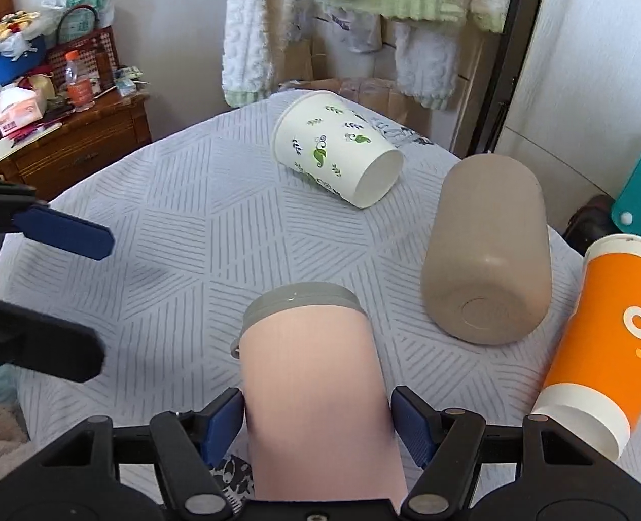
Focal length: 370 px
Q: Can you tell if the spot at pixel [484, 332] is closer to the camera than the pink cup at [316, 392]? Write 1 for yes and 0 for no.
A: 0
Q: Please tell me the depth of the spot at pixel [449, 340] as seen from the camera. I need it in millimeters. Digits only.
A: 212
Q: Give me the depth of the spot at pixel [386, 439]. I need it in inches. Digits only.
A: 4.6
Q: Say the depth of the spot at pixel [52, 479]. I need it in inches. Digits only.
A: 1.9
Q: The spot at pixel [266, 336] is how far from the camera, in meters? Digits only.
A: 0.133
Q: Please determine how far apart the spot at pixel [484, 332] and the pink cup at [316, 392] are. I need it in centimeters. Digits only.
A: 12.1
